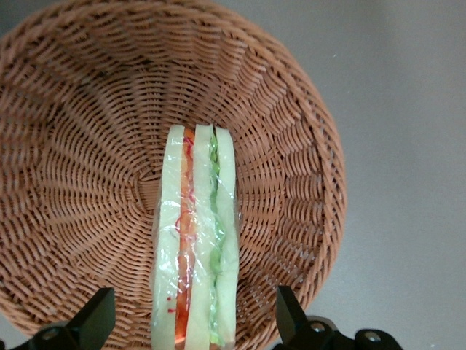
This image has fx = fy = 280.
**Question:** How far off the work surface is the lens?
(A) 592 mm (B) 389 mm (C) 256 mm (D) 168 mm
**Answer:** C

